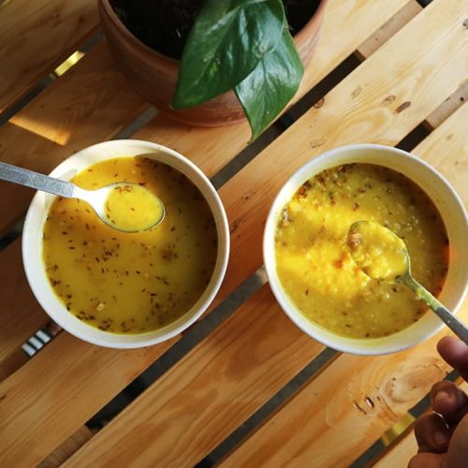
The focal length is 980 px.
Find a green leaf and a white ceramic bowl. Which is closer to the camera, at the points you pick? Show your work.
Green leaf: pixel (270, 84), depth ≈ 56.3 cm
White ceramic bowl: pixel (37, 229), depth ≈ 66.7 cm
Comparison: 56.3 < 66.7
Closer: green leaf
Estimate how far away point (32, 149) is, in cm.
70.2
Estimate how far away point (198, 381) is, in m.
0.70
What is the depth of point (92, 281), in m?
0.67
